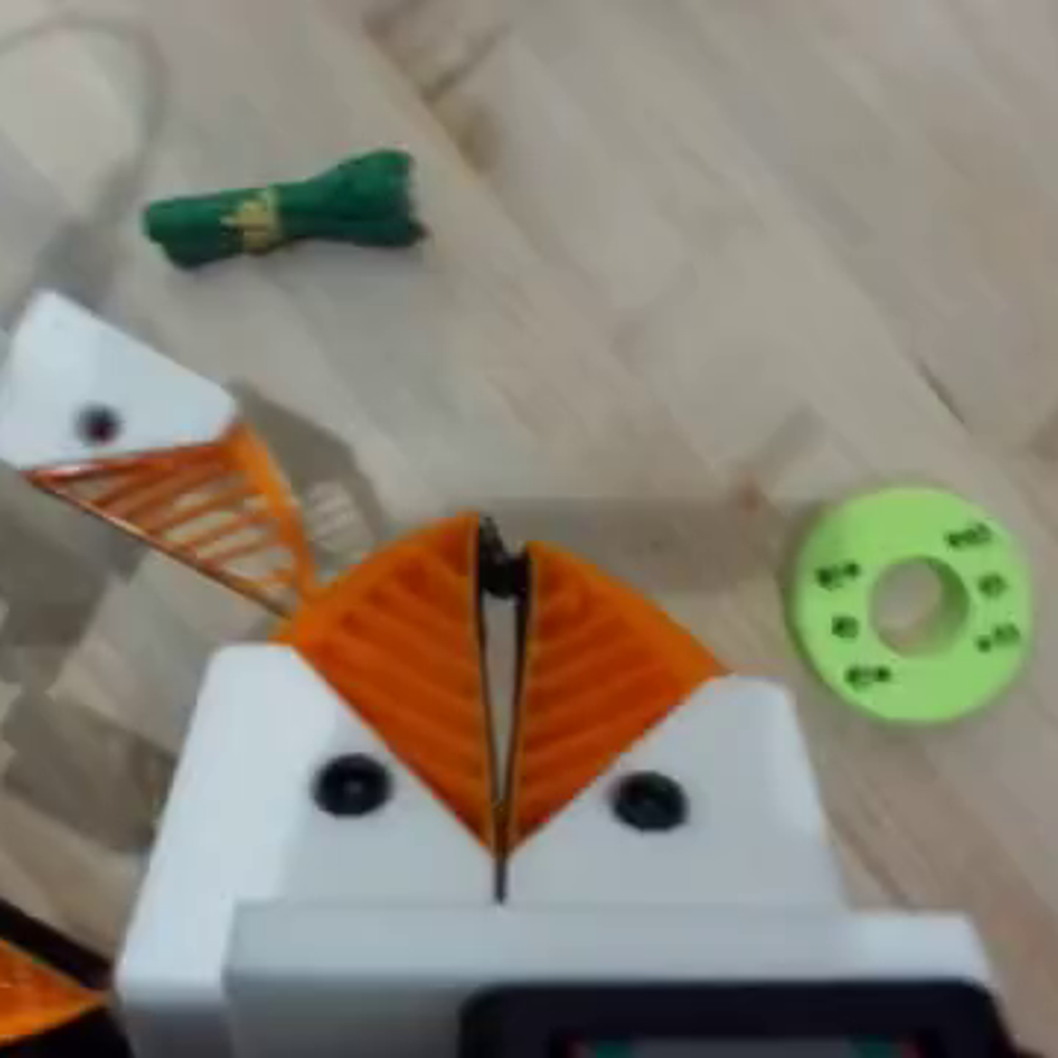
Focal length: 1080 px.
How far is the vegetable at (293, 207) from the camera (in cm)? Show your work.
Real size ≈ 10.0 cm
Edges: (141, 221), (414, 197)
Size in pixels = √((414 - 141)² + (221 - 197)²) = 274 px
Distance from the camera = focal length · real size / size in pixels = 1080 · 10.0 / 274 = 39.4 cm
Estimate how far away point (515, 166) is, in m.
0.418
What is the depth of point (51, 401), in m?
0.246
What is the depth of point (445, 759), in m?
0.152
